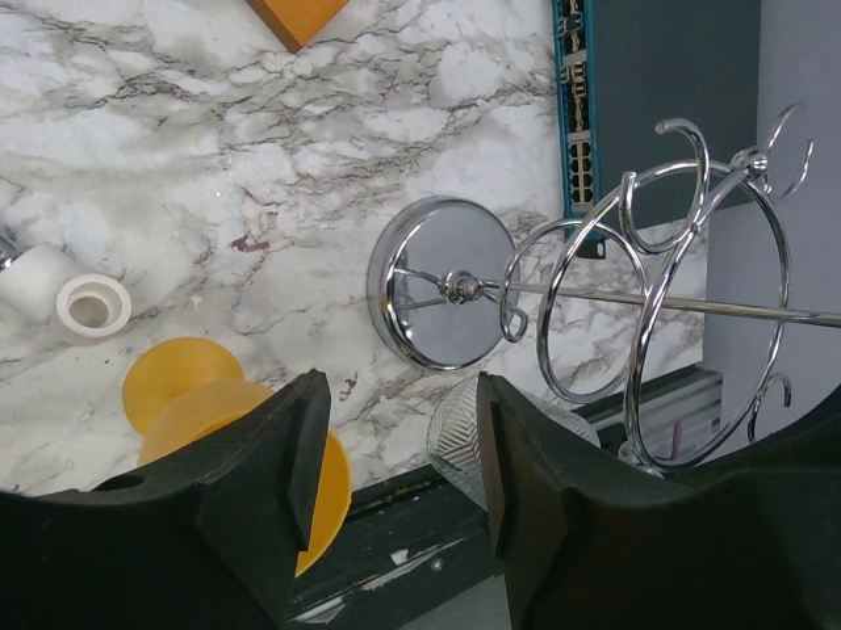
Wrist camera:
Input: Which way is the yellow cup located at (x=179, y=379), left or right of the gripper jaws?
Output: left
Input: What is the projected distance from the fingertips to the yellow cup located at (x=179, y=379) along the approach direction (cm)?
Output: 10.4 cm
